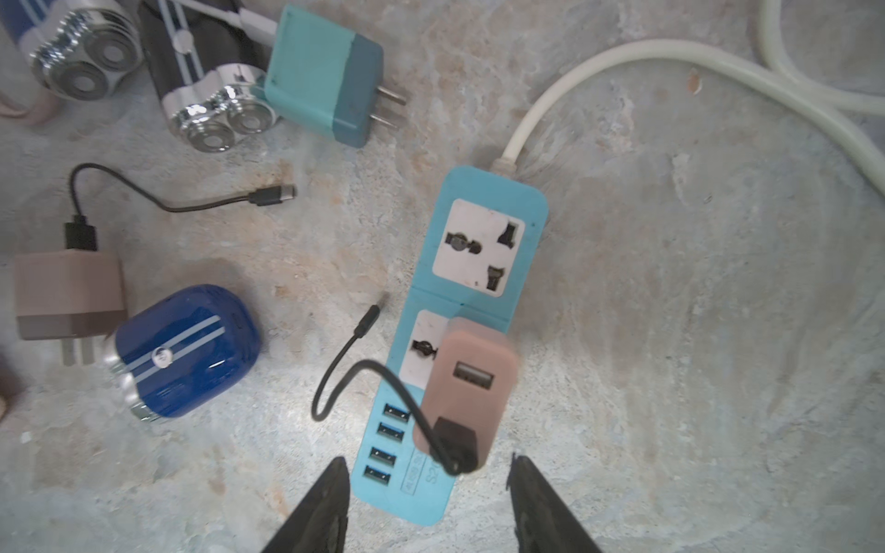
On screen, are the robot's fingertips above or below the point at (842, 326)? below
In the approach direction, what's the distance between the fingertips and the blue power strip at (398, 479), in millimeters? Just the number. 36
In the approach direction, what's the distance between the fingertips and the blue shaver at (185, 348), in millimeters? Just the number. 68
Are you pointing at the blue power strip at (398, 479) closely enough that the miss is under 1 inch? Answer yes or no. no
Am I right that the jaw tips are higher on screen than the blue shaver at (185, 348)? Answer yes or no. no
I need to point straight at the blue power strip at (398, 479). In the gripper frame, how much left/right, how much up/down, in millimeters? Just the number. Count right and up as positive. -16, -57
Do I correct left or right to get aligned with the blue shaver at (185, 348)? left
